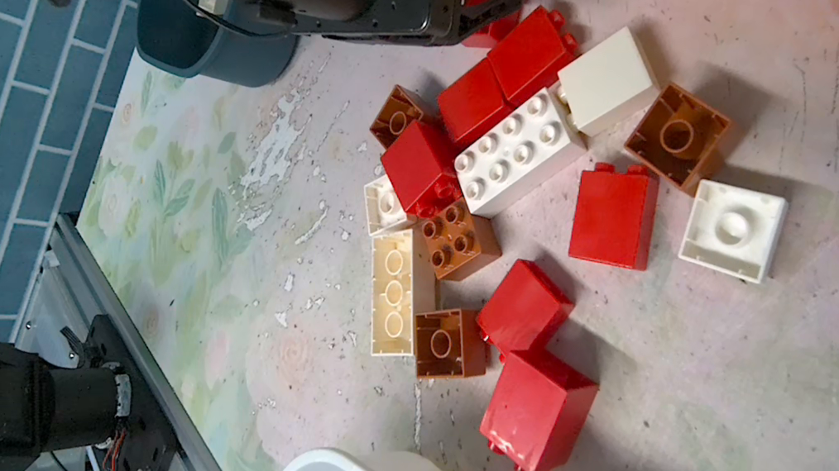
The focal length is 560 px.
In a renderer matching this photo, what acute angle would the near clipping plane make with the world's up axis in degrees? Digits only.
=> 49
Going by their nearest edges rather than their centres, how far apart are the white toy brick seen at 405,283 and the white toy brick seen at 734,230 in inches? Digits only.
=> 5
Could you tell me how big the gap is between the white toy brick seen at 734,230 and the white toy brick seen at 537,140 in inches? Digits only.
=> 2
